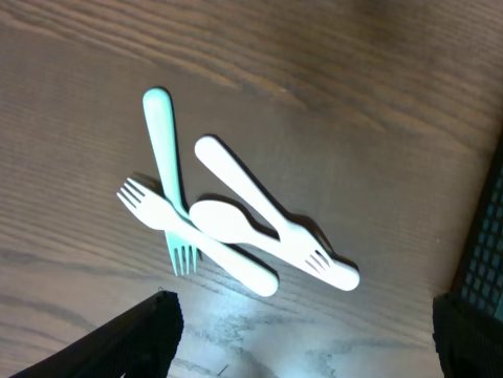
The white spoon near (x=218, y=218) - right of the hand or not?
Nope.
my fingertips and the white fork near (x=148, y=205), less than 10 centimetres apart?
Nope.
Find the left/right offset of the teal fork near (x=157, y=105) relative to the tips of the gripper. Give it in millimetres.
Left by 123 millimetres.
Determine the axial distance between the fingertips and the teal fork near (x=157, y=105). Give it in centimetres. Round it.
22 centimetres.
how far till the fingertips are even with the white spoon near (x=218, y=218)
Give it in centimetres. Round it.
18 centimetres.
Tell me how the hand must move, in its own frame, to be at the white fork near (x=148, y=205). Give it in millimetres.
Left by 130 millimetres, down by 65 millimetres, forward by 179 millimetres.
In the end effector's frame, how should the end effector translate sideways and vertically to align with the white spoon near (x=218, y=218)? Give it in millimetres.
Left by 73 millimetres, down by 79 millimetres.
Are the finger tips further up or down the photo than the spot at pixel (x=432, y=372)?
Up.
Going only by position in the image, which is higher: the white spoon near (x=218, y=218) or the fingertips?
The white spoon near (x=218, y=218).
